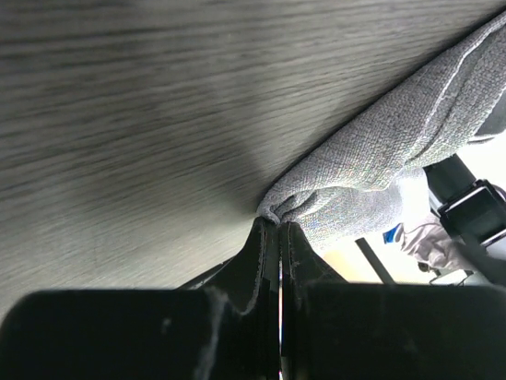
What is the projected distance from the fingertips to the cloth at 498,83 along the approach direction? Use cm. It's 1.4 cm.
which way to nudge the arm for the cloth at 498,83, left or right Right for the cloth at 498,83.
